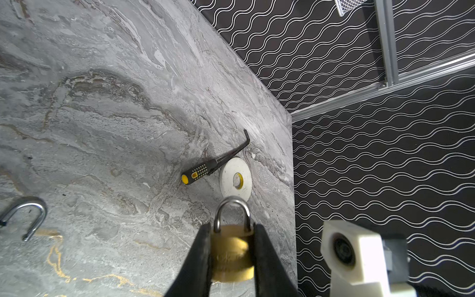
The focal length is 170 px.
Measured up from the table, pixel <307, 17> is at 22.3 cm.
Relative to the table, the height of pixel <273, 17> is 14.4 cm.
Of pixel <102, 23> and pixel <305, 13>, pixel <305, 13> is higher.
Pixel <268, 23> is 12.2 cm above the table.
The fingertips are 23.9 cm off the table.
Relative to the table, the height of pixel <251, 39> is 5.0 cm.
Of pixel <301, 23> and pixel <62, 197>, pixel <62, 197> is lower.
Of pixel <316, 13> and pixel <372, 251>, pixel <316, 13> is lower.
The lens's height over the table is 31.1 cm.
